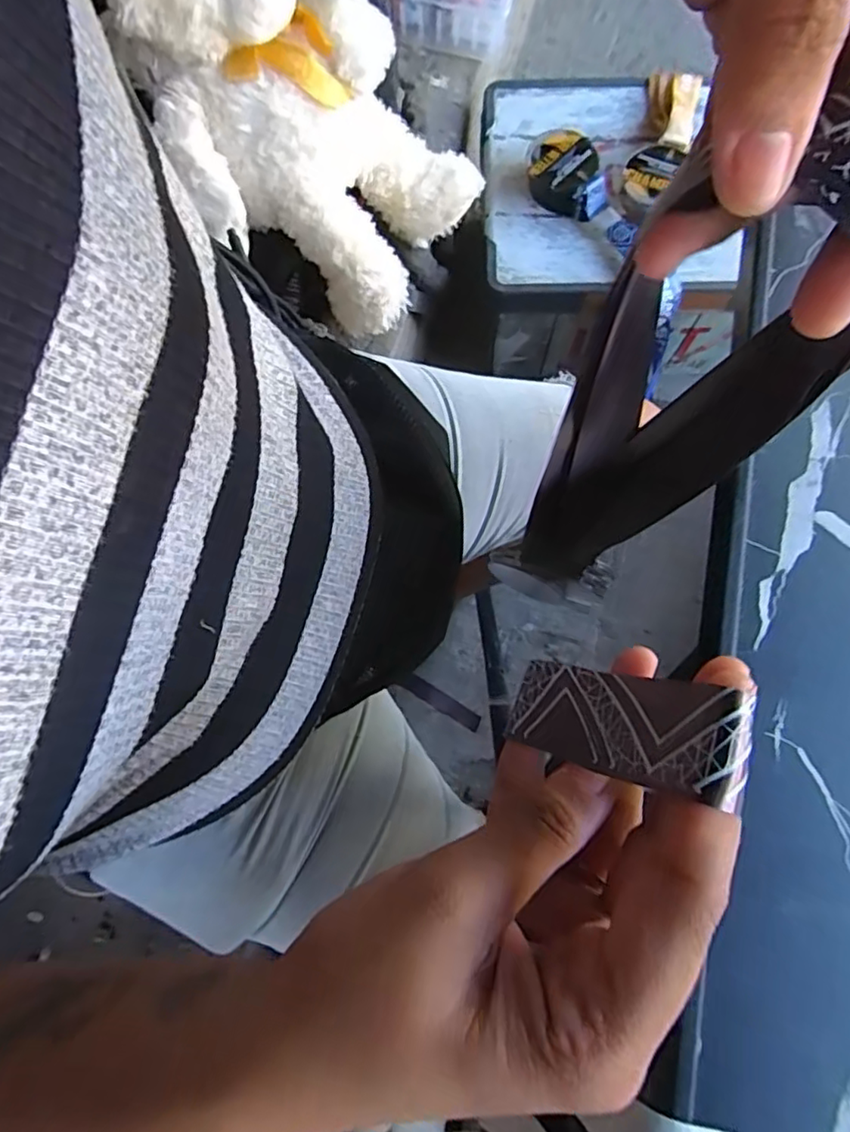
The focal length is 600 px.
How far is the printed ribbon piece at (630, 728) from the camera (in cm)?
15.6
